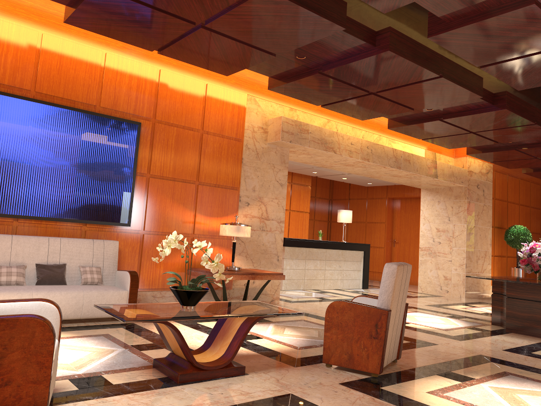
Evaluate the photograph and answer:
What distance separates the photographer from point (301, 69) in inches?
247

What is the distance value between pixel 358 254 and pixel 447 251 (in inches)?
88.5

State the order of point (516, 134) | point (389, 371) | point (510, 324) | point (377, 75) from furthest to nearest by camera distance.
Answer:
1. point (516, 134)
2. point (510, 324)
3. point (377, 75)
4. point (389, 371)

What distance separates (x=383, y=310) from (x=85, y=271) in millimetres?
3565

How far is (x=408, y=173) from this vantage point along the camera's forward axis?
33.9 ft

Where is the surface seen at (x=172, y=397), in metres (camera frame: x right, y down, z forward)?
(-0.65, 1.42, 3.12)

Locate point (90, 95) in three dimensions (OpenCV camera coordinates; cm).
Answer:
(-238, -116, 616)

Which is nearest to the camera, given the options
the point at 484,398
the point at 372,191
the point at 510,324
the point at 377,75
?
the point at 484,398

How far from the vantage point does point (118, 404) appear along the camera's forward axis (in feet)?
9.63

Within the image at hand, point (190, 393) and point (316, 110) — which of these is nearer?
point (190, 393)

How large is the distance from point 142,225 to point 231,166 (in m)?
1.75

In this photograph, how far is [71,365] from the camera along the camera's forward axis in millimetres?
3685

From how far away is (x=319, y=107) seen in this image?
29.3 feet

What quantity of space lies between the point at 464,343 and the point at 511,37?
140 inches

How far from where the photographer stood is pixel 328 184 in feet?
55.7

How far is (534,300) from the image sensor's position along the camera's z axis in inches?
259

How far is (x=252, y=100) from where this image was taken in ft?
26.1

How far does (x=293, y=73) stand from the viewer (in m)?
6.44

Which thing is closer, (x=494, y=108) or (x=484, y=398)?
(x=484, y=398)

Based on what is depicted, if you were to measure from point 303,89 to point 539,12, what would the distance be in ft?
10.6

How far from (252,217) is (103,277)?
2.75 m

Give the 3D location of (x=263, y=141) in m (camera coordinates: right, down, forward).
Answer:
(-0.12, -0.73, 8.04)

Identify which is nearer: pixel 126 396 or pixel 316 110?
pixel 126 396
